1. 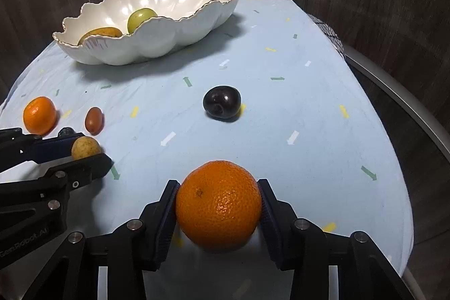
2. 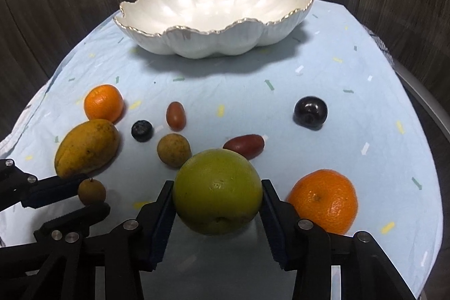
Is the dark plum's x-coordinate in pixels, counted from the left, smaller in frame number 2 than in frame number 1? No.
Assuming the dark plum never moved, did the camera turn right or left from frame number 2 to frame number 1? Right.
